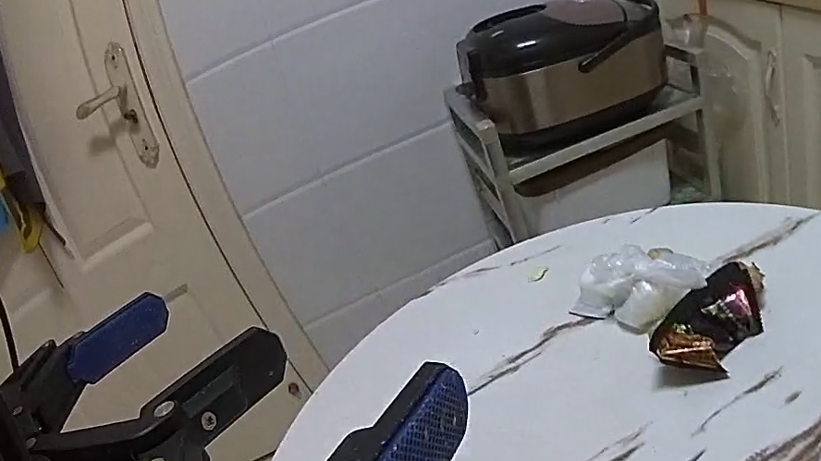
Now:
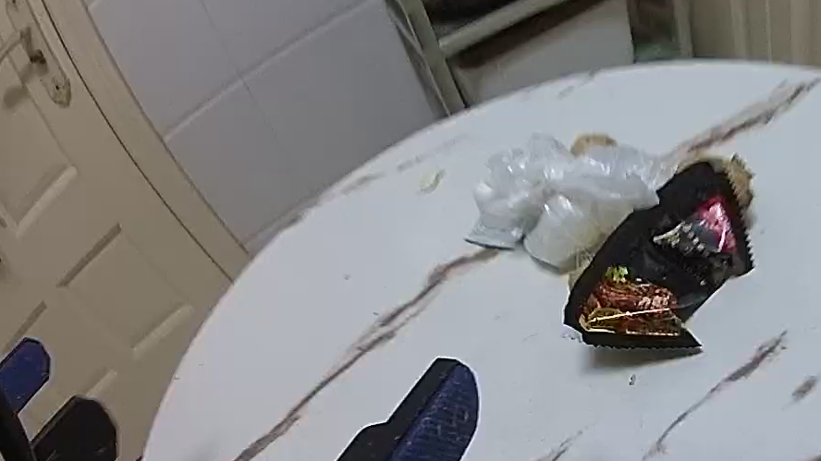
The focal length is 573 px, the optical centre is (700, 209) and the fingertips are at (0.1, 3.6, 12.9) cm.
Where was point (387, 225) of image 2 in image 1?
[507, 301]
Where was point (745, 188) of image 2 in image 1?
[759, 282]
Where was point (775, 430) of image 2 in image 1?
[773, 420]
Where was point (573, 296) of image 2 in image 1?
[653, 339]
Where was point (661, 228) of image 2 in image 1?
[706, 303]
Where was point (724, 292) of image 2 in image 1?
[744, 345]
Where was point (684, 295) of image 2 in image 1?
[719, 343]
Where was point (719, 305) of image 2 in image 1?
[741, 352]
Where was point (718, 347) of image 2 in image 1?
[739, 375]
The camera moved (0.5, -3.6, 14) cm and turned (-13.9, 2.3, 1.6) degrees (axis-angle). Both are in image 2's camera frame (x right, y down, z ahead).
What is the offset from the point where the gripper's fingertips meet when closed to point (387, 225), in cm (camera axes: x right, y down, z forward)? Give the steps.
Match in image 1: (507, 301)
Lens distortion: too large to triangulate
Estimated depth ≈ 27.8 cm
Right of the camera ≈ -17.0 cm
Down from the camera ≈ 0.9 cm
Offset = (right, down, depth) - fingertips = (-17.0, 0.9, 27.8) - (0.1, 3.6, 12.9) = (-17.1, -2.7, 14.9) cm
Between the fingers? no
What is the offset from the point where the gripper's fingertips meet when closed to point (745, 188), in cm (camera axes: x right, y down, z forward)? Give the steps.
Match in image 1: (759, 282)
Lens distortion: small
With the camera's turn undone = (759, 282) rotated by (13.9, -2.3, -1.6) degrees = (736, 141)
Parallax in y = 141 - 188 = -47 px
Pixels from centre = 141 - 209 = -68 px
Depth = (focal length * move down - pixels from centre * move ahead) / parallax = (573 * (-3.6) - (-68) * 14) / (-47) = (-2062.8 - (-952)) / (-47) = -1110.8 / (-47) = 23.6 cm
Right of the camera = (x - centre x) * depth / focal length = (745 - 700) * 23.6 / 573 = 1.9 cm
Down from the camera = (y - centre y) * depth / focal length = (188 - 209) * 23.6 / 573 = -0.9 cm
Offset = (right, down, depth) - fingertips = (1.9, -0.9, 23.6) - (0.1, 3.6, 12.9) = (1.8, -4.5, 10.7) cm
Between the fingers? no
